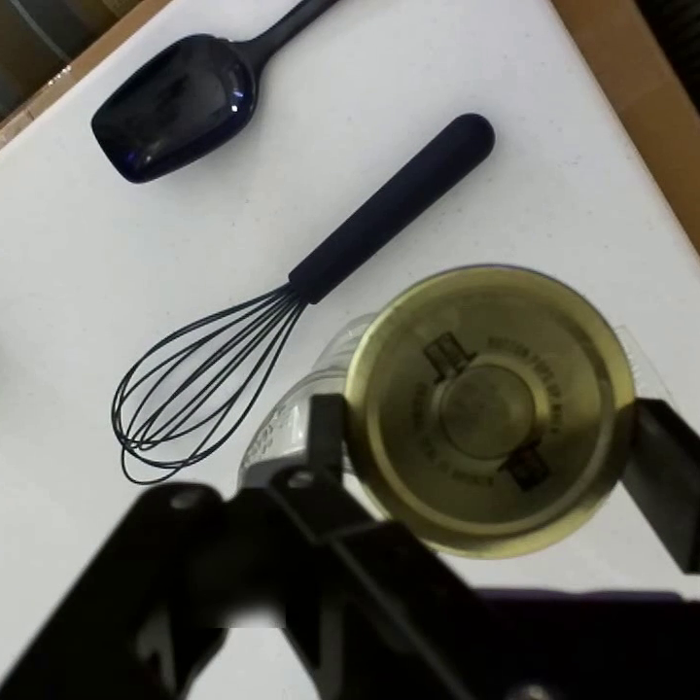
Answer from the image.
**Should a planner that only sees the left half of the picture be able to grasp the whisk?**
Yes

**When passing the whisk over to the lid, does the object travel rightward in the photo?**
Yes

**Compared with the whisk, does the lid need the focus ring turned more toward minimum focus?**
Yes

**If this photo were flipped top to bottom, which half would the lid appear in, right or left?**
Right

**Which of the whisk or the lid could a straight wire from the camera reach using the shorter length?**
The lid

